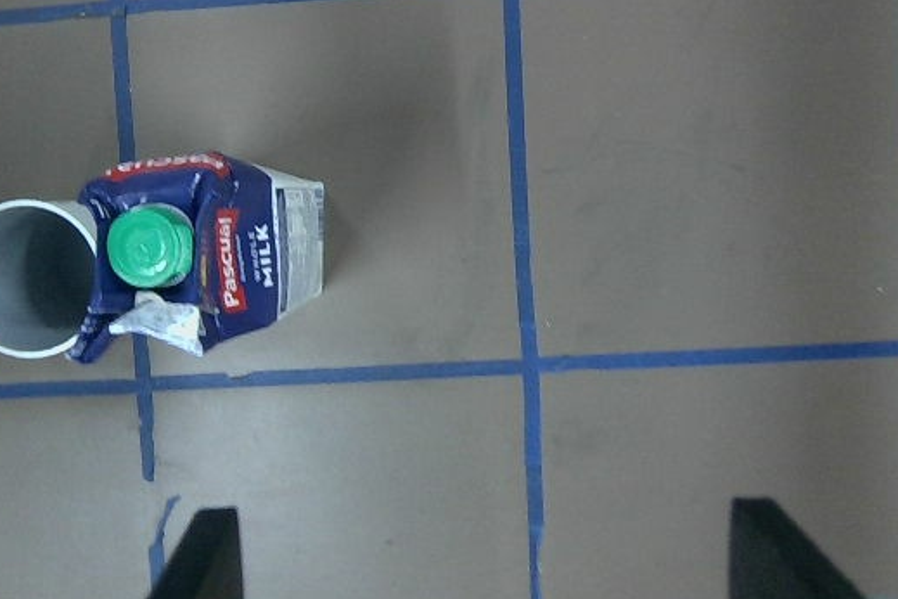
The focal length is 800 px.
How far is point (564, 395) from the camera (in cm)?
49.7
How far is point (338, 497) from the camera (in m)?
0.510
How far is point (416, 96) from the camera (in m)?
0.490
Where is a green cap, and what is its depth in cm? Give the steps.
Position in the image: (149, 243)
Edge pixels: (108, 246), (192, 246)
Span in pixels = 192 - 108 = 84 px
True span ≈ 3.1 cm
Depth = focal length · true span / span in pixels = 800 · 3.1 / 84 = 29.5 cm
